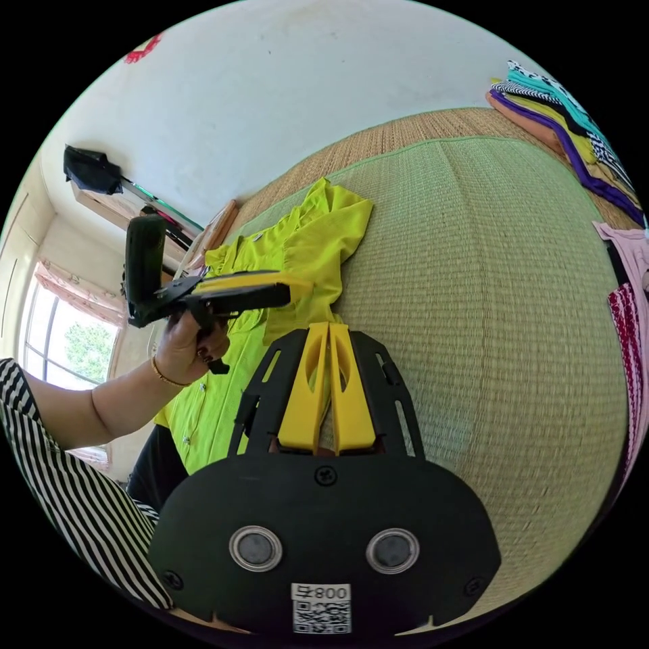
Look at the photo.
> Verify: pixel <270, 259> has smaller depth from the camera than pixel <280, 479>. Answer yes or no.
no
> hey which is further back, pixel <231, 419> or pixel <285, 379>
pixel <231, 419>
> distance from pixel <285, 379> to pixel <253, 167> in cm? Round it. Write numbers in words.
eighty-eight centimetres
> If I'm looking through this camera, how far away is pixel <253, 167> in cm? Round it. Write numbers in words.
fifty-seven centimetres
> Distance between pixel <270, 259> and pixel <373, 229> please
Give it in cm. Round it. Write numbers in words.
twenty centimetres
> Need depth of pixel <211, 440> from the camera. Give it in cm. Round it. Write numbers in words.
twenty-five centimetres
